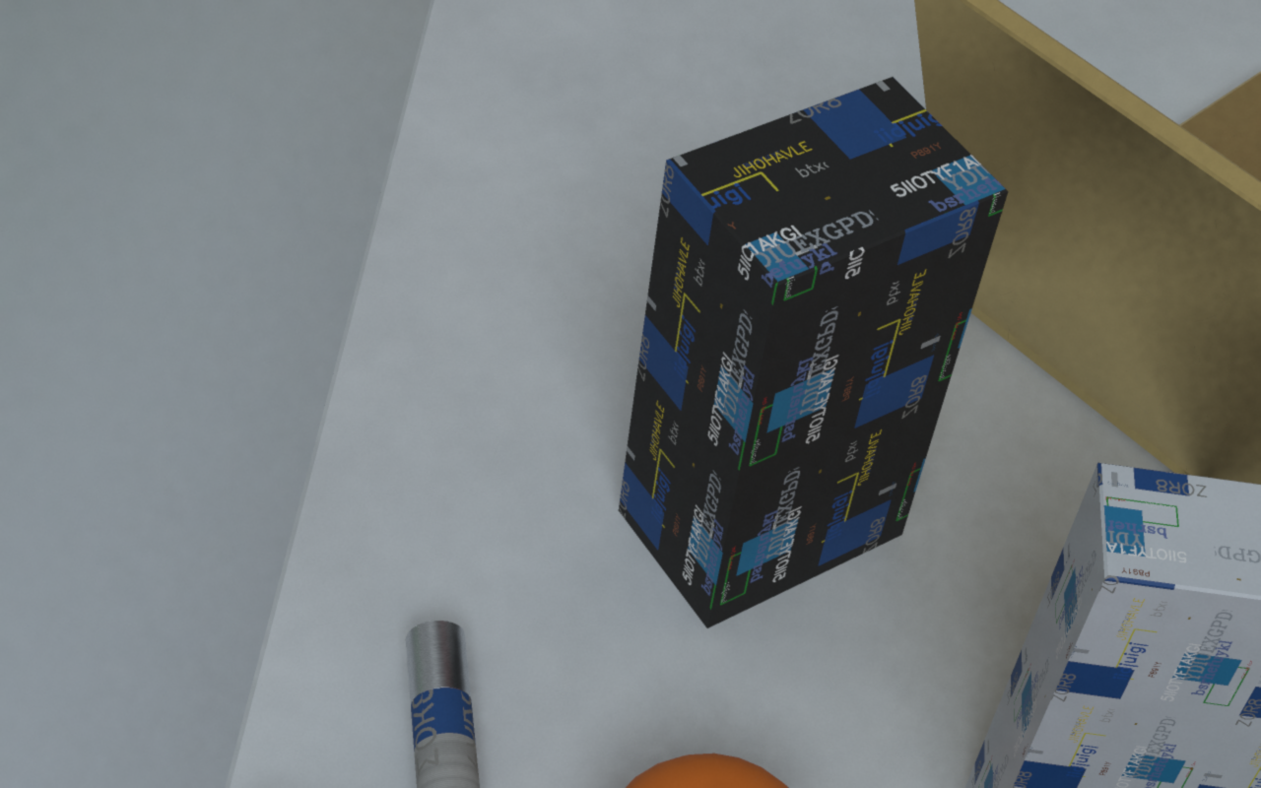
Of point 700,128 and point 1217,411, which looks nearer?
point 1217,411

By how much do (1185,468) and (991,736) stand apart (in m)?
0.182

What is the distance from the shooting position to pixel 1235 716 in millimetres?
606

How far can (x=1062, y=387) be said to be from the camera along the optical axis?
856 mm

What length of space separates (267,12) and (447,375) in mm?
1158

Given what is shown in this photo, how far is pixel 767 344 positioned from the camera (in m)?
0.645

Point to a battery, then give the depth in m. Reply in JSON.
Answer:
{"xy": [441, 706], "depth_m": 0.706}

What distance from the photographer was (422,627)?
727mm

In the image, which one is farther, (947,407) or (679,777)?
(947,407)

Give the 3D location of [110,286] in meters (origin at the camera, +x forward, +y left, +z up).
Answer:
(1.669, 0.416, 0.086)

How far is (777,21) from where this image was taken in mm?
995

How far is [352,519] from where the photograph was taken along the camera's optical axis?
0.780 m

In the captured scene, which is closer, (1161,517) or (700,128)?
(1161,517)

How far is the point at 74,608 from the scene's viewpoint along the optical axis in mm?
1467

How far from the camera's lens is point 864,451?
731 mm

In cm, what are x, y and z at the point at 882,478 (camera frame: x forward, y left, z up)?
(75.4, -9.1, -3.0)

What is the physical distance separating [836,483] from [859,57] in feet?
1.027

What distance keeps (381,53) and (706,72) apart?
0.966 metres
